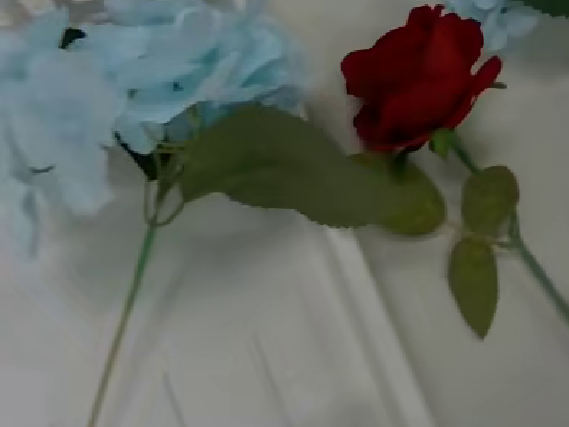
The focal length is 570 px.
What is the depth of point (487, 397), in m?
0.33
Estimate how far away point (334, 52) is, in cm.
36.1
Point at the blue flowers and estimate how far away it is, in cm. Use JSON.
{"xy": [128, 80], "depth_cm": 22.1}
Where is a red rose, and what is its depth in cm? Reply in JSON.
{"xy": [417, 80], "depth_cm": 29.3}
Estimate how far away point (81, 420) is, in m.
0.29
